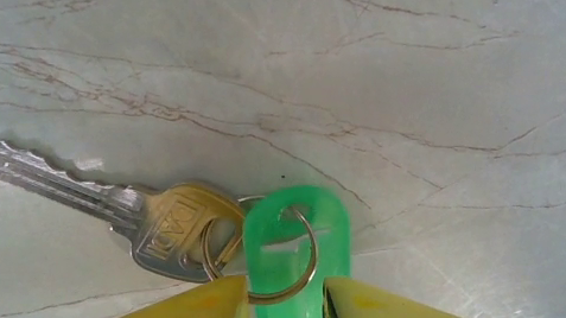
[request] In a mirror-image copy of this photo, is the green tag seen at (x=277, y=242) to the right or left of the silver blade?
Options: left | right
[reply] left
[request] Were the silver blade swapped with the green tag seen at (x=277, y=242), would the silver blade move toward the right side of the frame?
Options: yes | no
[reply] yes
